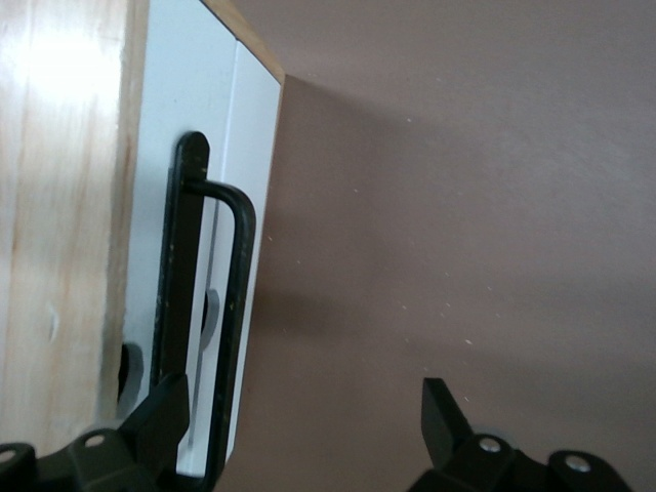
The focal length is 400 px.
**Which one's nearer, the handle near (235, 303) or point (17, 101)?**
The nearer one is point (17, 101).

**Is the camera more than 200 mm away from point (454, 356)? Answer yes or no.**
Yes.

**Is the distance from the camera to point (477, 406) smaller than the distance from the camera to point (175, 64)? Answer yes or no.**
No.

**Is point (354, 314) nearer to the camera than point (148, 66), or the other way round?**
Pretty sure it's point (148, 66).

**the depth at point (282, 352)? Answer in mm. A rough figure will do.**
Maybe 362 mm.

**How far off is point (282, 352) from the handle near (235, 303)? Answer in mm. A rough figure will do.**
About 191 mm apart.

